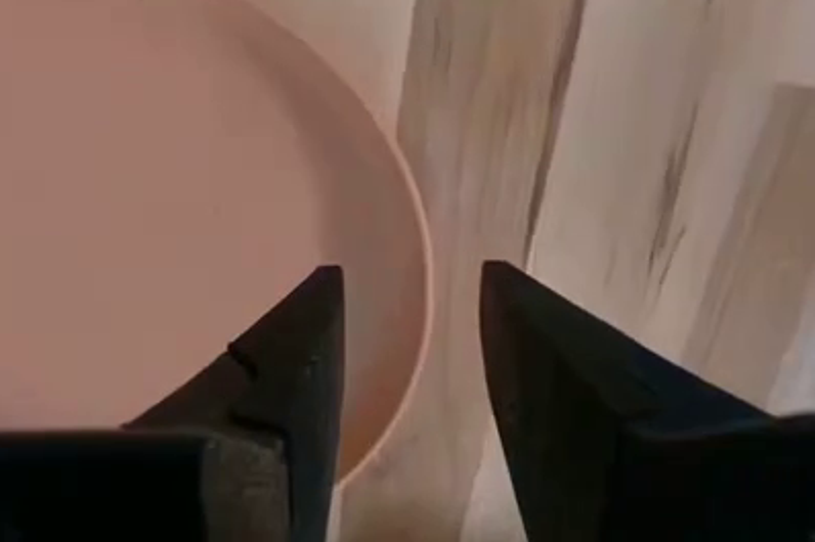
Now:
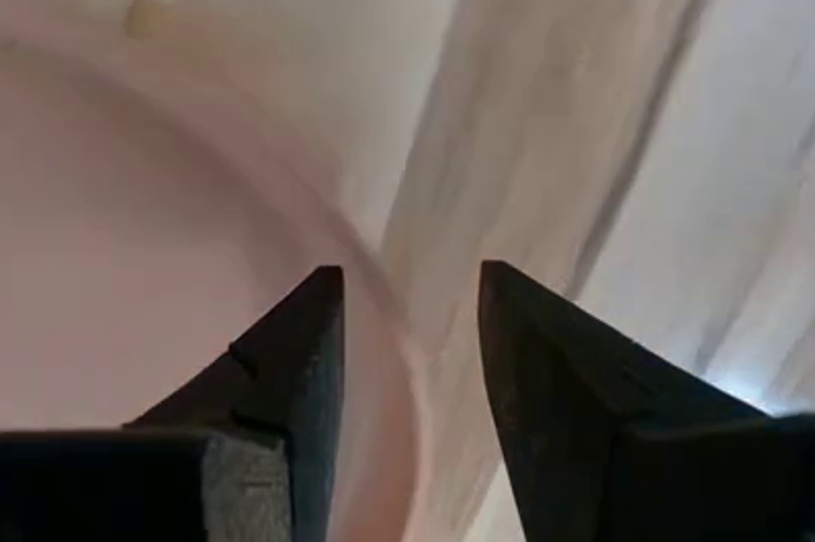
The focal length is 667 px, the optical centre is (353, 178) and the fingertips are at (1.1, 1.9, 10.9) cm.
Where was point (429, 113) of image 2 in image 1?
[418, 5]
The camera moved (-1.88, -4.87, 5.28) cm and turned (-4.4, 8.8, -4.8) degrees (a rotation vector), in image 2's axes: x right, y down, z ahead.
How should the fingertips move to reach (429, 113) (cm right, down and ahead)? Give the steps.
Same point in image 1: (418, 5)
Lens distortion: small
Corrected for the turn = (418, 5) rotated by (4.4, -8.8, 4.8) degrees = (332, -48)
Parallax in y = -48 - 113 = -161 px
Pixels from centre = -48 - 178 = -226 px
Depth = (focal length × move down - pixels from centre × move ahead) / parallax = (667 × (-4.87) - (-226) × 5.28) / (-161) = (-3248.29 - (-1193.28)) / (-161) = -2055.01 / (-161) = 12.8 cm
Right of the camera = (x - centre x) × depth / focal length = (429 - 353) × 12.8 / 667 = 1.5 cm
Down from the camera = (y - centre y) × depth / focal length = (113 - 178) × 12.8 / 667 = -1.2 cm
Offset = (right, down, depth) - fingertips = (1.5, -1.2, 12.8) - (1.1, 1.9, 10.9) = (0.4, -3.1, 1.9) cm
If I closed now, would that point be between the fingertips? no
